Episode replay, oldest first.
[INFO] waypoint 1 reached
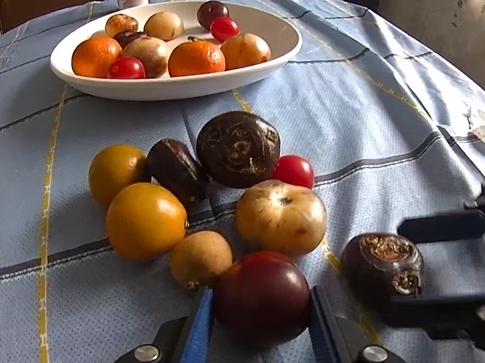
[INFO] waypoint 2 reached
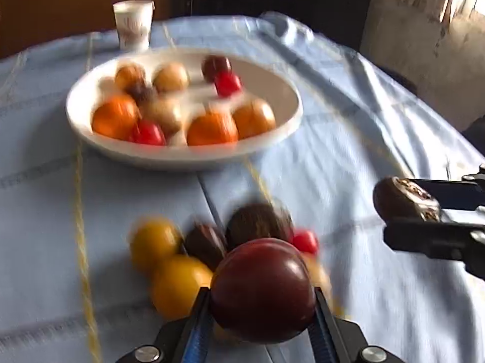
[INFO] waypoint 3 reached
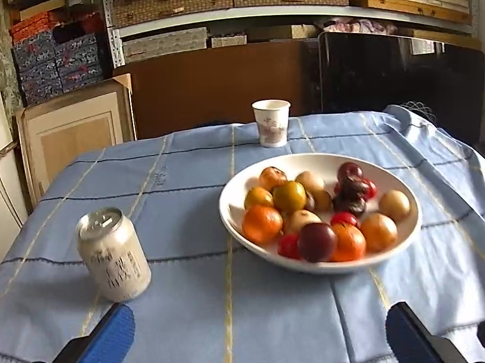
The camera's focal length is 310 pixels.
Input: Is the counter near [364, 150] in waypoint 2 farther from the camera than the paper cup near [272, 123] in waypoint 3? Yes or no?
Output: No
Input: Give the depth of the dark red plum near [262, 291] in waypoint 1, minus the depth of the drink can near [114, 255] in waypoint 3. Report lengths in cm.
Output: -16.3
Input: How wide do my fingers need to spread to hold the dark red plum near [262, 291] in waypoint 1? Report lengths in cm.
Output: 3.6
